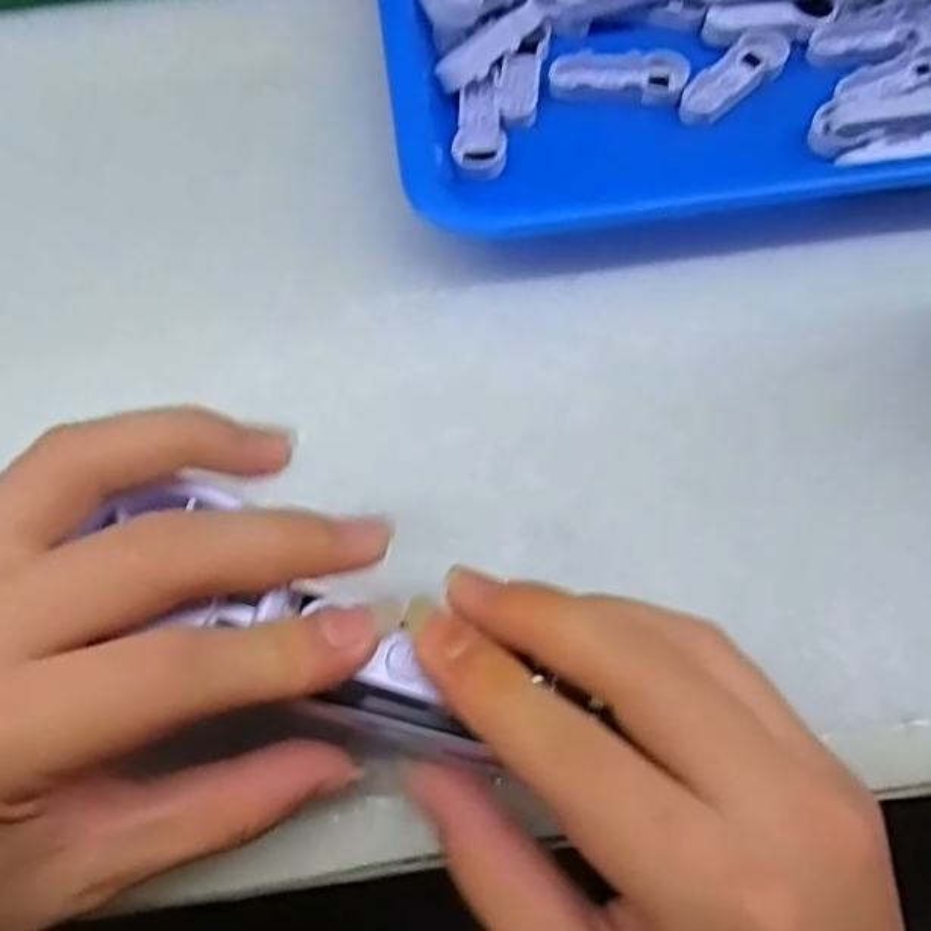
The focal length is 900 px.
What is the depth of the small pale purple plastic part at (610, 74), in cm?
33.8
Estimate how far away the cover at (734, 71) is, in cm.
34.1
